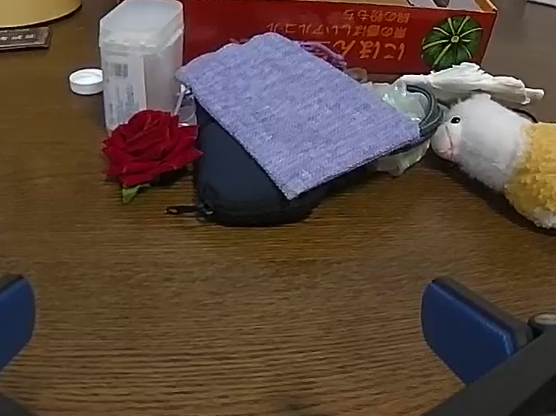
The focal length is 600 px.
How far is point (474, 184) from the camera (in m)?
0.37
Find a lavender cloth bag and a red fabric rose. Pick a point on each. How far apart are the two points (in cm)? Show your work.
Lavender cloth bag: pixel (310, 124), depth ≈ 34.5 cm
Red fabric rose: pixel (146, 146), depth ≈ 33.9 cm
Difference in the image plane ≈ 9.6 cm
Depth difference = 34.5 − 33.9 = 0.6 cm
Distance = √(difference in the image plane² + depth difference²) = √(9.6² + 0.6²) = 9.6 cm
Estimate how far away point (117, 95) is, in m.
0.38
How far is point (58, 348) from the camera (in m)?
0.25
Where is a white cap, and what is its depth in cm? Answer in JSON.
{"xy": [84, 81], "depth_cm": 45.1}
